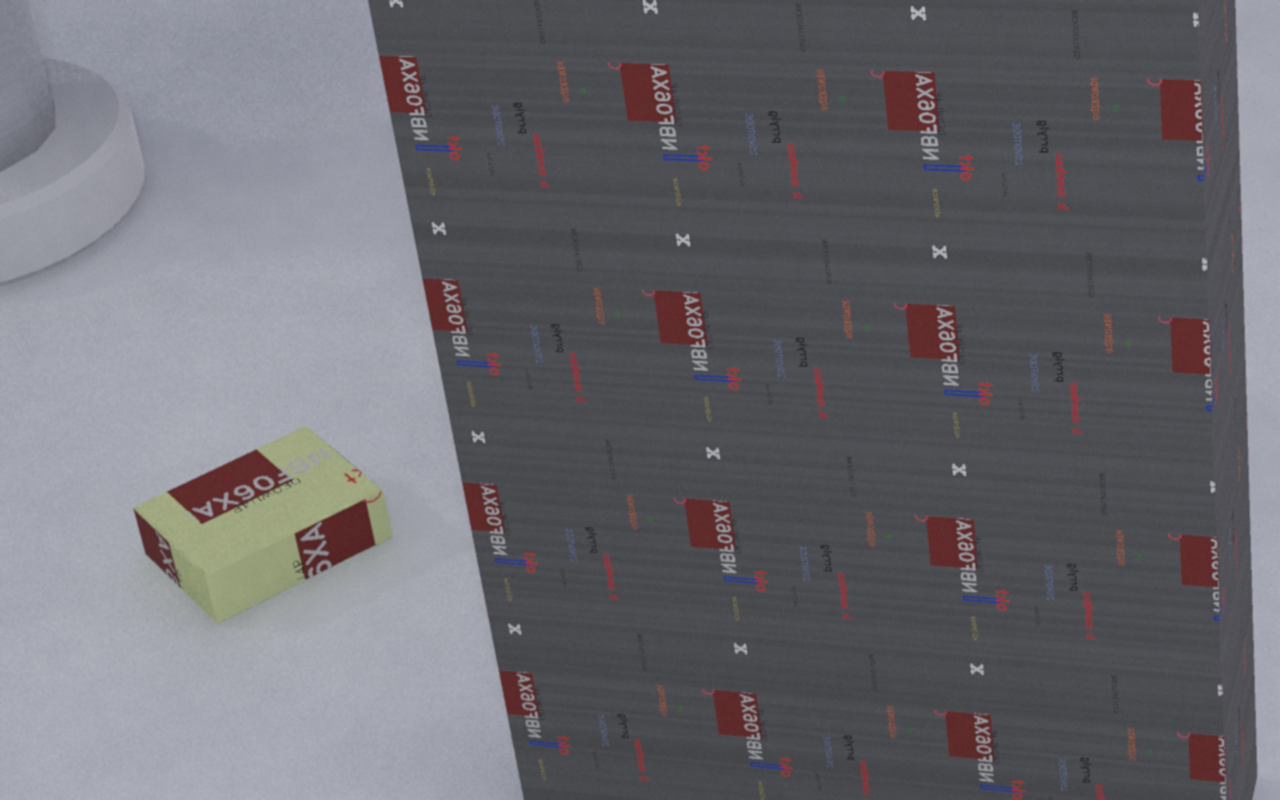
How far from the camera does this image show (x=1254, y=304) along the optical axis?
117.3 cm

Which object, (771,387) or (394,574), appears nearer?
(771,387)

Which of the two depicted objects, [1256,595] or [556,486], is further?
[1256,595]

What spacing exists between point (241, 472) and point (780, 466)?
12.14 inches

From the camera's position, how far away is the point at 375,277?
1267 millimetres

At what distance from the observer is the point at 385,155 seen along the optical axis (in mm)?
1347

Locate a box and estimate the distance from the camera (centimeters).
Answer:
(262, 523), 110.1 centimeters

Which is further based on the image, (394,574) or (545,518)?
(394,574)

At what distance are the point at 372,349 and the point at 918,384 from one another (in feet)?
1.363

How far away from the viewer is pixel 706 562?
902mm

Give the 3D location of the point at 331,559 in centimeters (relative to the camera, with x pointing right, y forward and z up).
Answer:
(-10.5, 110.9, -5.4)

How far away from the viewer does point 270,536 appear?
3.590 ft

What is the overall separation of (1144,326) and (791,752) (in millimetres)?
188

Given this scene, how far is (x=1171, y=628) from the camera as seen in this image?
0.869m

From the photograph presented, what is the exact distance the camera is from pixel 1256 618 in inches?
40.40

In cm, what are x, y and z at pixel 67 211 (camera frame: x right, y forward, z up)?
(-22.8, 129.5, 7.5)

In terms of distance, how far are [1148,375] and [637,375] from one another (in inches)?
5.43

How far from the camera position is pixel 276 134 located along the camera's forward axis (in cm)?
137.4
